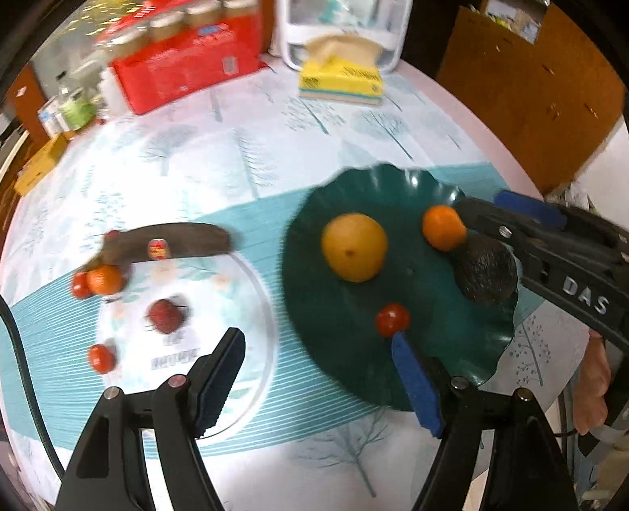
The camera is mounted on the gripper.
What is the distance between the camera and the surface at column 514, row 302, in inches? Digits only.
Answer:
7.4
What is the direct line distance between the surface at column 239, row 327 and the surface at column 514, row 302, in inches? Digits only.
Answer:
10.6
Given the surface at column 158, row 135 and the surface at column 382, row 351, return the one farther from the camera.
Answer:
surface at column 158, row 135
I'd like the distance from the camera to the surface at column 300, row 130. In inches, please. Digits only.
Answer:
12.2
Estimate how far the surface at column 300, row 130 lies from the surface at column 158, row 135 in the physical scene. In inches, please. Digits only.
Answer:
9.4
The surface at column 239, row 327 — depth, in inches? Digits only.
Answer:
7.7
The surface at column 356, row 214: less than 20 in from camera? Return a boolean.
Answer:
true
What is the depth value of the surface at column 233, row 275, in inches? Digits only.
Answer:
8.5
